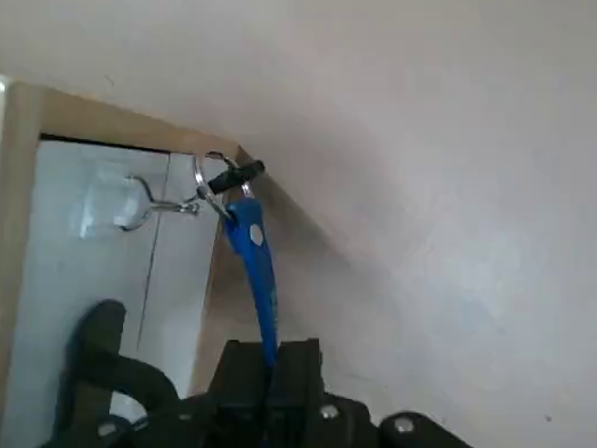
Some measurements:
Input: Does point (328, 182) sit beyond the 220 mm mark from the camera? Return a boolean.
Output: true
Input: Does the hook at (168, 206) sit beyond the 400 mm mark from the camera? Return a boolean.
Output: false
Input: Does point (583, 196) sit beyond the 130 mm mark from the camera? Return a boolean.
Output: true
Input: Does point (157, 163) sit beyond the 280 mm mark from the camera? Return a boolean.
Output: false
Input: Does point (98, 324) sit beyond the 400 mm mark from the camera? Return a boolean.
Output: false
